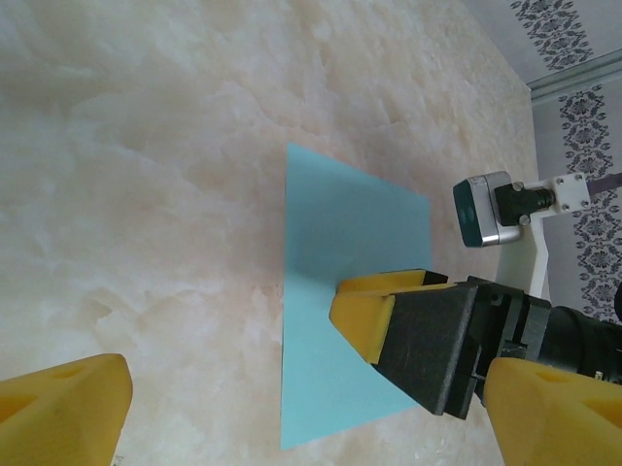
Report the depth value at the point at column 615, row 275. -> Approximately 66.1 cm.
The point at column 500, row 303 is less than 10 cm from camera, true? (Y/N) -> N
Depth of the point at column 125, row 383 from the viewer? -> That's 9.3 cm.
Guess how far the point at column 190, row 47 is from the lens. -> Depth: 21.6 cm.
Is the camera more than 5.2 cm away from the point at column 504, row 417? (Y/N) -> Y
